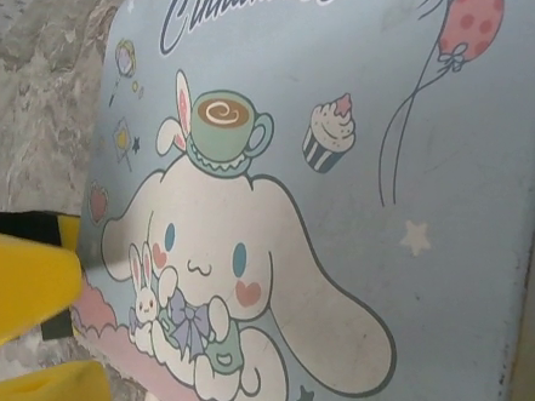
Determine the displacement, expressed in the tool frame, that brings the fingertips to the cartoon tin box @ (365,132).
right by 0.3 inches; up by 1.7 inches; forward by 0.8 inches
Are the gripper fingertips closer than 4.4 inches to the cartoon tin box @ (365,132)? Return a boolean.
true
